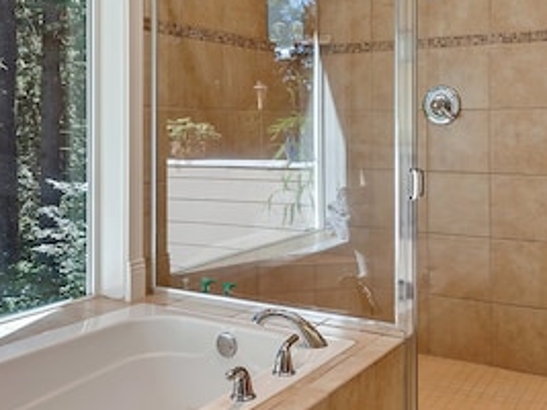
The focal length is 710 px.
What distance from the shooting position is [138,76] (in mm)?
2566

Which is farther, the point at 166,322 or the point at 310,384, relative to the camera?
the point at 166,322

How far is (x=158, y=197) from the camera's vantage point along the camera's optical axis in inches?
107

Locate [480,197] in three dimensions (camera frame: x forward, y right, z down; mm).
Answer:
(2884, 834, -37)

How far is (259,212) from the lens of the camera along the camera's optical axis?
283 cm

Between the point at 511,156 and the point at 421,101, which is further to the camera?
the point at 511,156

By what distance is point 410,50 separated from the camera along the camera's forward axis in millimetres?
2300

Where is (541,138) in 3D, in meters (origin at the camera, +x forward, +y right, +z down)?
(2.75, 1.04, -0.27)

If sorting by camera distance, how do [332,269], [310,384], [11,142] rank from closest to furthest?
[310,384]
[11,142]
[332,269]

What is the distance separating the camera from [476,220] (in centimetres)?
289

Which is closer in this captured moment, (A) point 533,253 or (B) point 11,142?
(B) point 11,142

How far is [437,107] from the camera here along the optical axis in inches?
107

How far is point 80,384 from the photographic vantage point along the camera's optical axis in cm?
215

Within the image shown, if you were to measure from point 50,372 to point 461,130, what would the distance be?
1745 mm

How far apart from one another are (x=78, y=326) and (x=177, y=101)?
92 cm

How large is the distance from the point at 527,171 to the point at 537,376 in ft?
2.59

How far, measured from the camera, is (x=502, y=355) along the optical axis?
9.54 ft

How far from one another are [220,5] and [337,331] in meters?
1.29

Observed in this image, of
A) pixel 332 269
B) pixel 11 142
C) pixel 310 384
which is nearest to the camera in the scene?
pixel 310 384

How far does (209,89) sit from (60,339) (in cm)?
111

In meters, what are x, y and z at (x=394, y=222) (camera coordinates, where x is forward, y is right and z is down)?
(2.46, 0.41, 0.05)

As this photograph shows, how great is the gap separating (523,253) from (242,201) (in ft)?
3.72

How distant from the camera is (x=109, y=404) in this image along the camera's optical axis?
2200 millimetres
